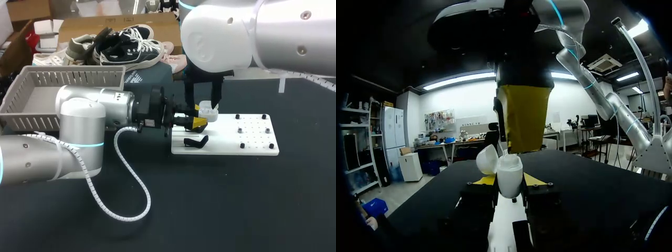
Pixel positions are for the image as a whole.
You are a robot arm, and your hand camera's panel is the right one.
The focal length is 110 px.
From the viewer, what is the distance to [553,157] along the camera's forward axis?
536 mm

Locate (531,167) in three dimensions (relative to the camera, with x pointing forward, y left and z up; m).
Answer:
(0.449, -0.086, -0.151)

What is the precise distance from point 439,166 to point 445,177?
8.202 feet

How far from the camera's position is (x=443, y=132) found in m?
2.889

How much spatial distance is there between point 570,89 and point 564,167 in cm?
393.4

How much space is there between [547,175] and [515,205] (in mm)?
191

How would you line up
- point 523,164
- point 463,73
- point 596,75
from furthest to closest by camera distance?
point 596,75, point 463,73, point 523,164

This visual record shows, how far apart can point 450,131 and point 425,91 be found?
1835 millimetres

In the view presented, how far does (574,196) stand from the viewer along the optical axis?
0.201m

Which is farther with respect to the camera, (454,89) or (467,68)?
(454,89)

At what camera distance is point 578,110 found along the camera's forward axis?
3377 millimetres

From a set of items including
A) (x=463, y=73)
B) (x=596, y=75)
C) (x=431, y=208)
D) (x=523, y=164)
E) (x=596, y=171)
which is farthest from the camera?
(x=596, y=75)

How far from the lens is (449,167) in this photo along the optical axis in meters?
0.516

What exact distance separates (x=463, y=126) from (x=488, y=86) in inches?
55.94

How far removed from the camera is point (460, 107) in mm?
2988

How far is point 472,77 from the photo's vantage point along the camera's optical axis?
265.0 cm

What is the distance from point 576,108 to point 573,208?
397.2 cm

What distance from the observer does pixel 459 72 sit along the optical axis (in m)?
2.613

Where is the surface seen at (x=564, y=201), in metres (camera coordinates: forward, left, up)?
(0.196, -0.119, -0.157)

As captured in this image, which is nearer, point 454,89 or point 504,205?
point 504,205

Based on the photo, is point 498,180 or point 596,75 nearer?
point 498,180

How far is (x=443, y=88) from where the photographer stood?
9.621 ft

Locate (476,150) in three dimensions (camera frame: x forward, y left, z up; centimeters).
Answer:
(217.9, 71.4, -38.4)
